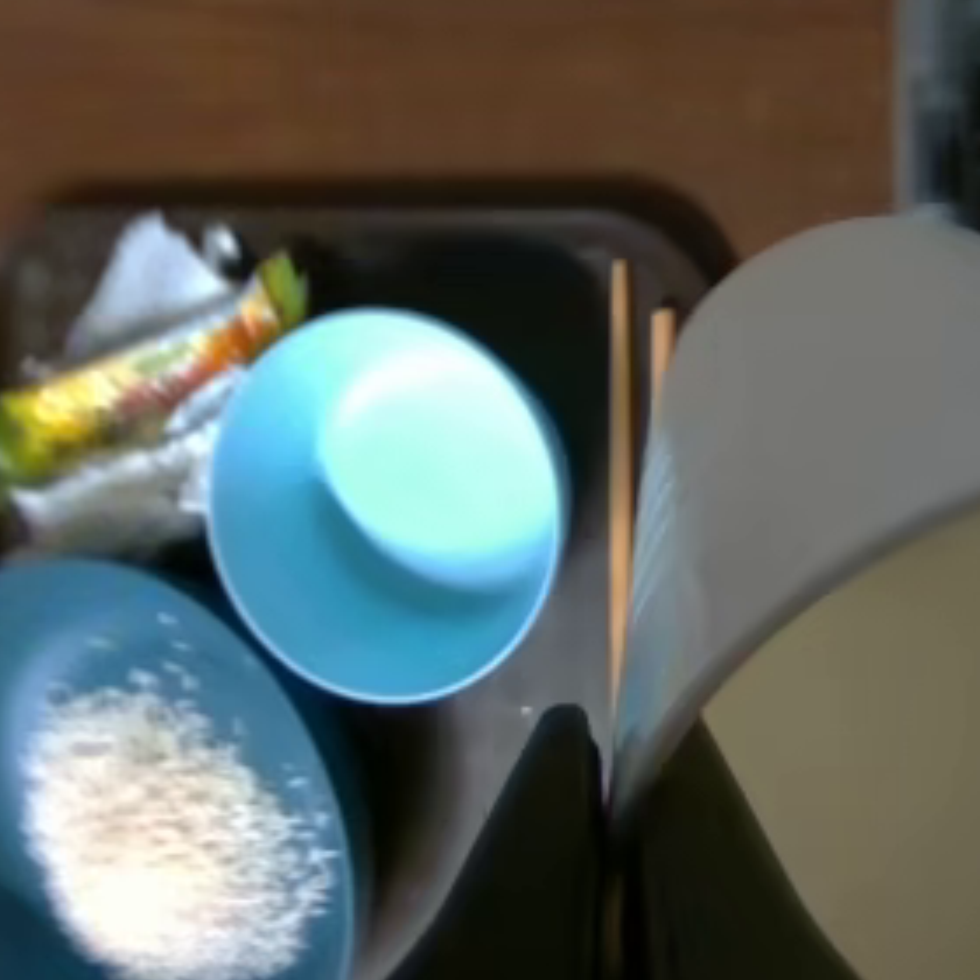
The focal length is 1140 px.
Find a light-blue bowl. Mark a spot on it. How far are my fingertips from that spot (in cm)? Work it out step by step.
Where the fingertips would meet: pixel (593, 797), depth ≈ 9.5 cm
Light-blue bowl: pixel (390, 467), depth ≈ 39.5 cm
Forward = object depth - fingertip depth = 39.5 - 9.5 = 30.0 cm
Right of the fingertips ≈ -7.1 cm
Down from the fingertips ≈ -0.4 cm
Total distance = sqrt(forward^2 + right^2 + down^2) = sqrt(30.0^2 + (-7.1)^2 + (-0.4)^2) = 30.8 cm
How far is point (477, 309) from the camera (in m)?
0.384
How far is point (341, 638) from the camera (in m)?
0.370
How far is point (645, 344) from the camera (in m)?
0.368
